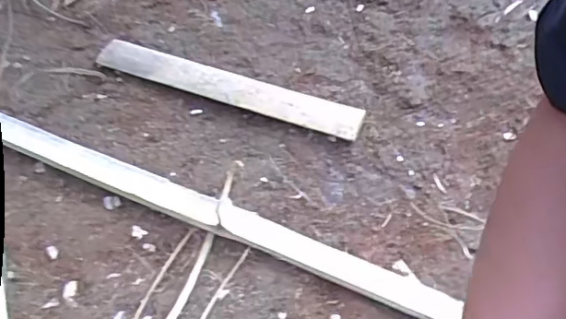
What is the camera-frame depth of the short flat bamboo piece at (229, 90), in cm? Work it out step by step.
Opposite edges: (100, 50), (361, 127)
Physical span across the line of sight ≈ 33.0 cm
Apparent span = √((361 − 100)² + (127 − 50)²) = 272 px
Focal length ≈ 580 px
Distance from the camera = focal length × physical span ÷ apparent span = 580 × 33.0 ÷ 272 = 70.4 cm
